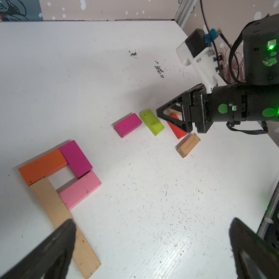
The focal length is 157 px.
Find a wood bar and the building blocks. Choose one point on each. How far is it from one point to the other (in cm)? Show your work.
Wood bar: at (50, 200), depth ≈ 23.6 cm
Building blocks: at (75, 161), depth ≈ 27.1 cm
Difference across the image ≈ 5.2 cm
Depth difference = 27.1 - 23.6 = 3.5 cm
Straight-line distance = √(difference across the image² + depth difference²) = √(5.2² + 3.5²) = 6.3 cm
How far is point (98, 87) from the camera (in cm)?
37.7
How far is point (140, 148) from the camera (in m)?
0.35
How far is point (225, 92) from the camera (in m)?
0.24
